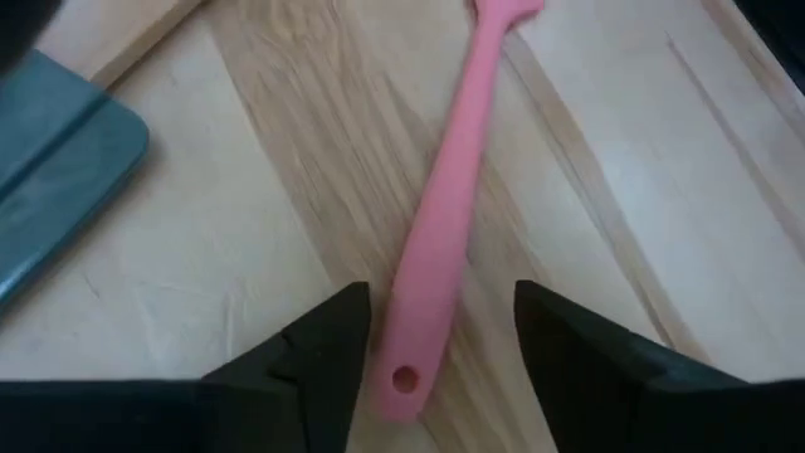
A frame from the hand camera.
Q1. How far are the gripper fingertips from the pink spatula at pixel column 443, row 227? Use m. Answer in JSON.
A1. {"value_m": 0.022}

